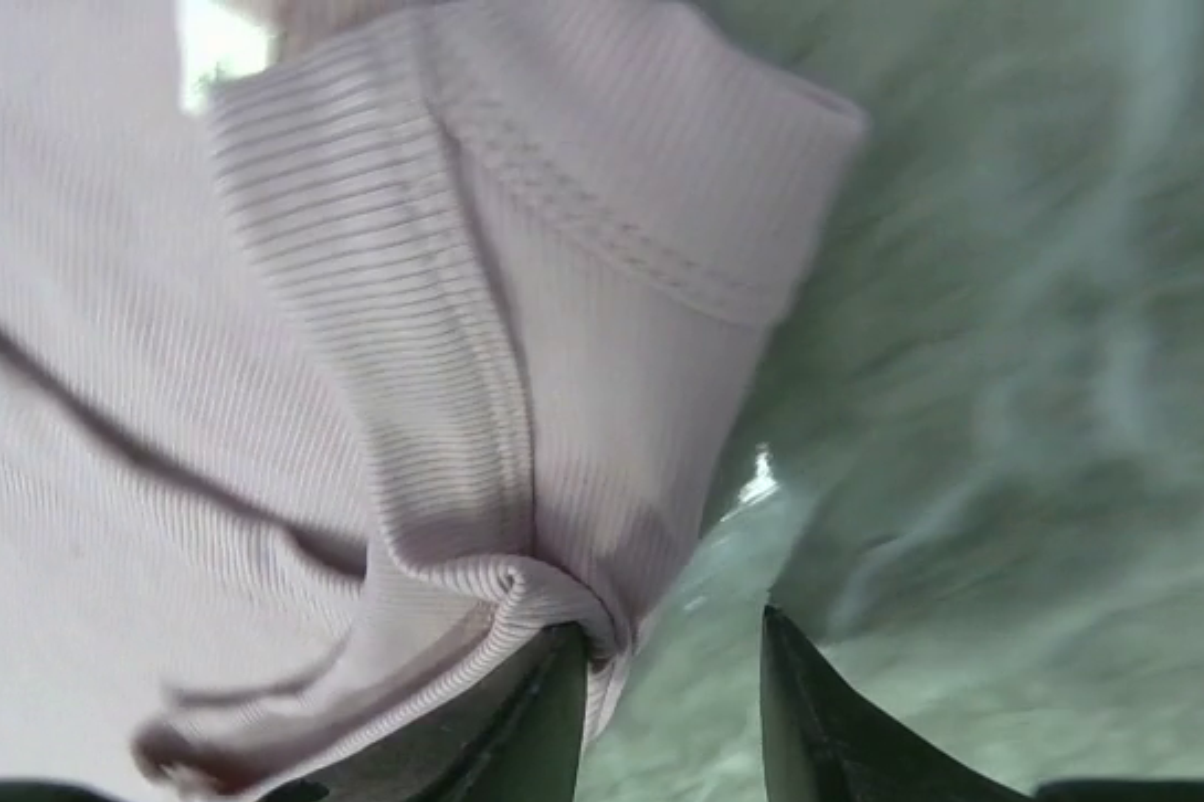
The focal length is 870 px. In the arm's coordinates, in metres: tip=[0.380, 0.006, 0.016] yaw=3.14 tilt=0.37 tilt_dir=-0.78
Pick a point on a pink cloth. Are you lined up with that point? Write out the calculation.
Pink cloth: pixel (524, 222)
Going straight down, the gripper lands at: (681, 612)
Error right in the image ≈ -0.019 m
Error up in the image ≈ 0.068 m
Image right, in the arm's axes = (cos(yaw), sin(yaw)) = (cos(3.14), sin(3.14)) = (-1.000, 0.002)
Image up, in the arm's axes = (-sin(yaw), cos(yaw)) = (-0.002, -1.000)
Move = error right × image right + error up × image up = -0.019 × (-1.000, 0.002) + 0.068 × (-0.002, -1.000) = (0.019, -0.068) m
New position = tip + move = (0.380, 0.006) + (0.019, -0.068) = (0.399, -0.062) m
Length of the move = √(0.019² + (-0.068)²) = 0.071 m
Lined up (within 0.02 m)? 0.071 ≥ 0.02, so no
